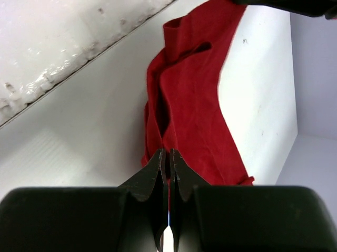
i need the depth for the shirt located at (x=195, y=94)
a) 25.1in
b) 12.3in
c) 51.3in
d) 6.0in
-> b
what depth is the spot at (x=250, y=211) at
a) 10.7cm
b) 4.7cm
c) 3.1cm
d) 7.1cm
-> c
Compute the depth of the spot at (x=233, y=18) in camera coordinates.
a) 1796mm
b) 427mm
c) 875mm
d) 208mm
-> d
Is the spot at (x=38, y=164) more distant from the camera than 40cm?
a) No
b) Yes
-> a
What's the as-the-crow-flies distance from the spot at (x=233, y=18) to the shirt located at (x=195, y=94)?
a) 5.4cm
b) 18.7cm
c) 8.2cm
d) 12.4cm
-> d
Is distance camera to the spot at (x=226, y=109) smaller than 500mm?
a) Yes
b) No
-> a
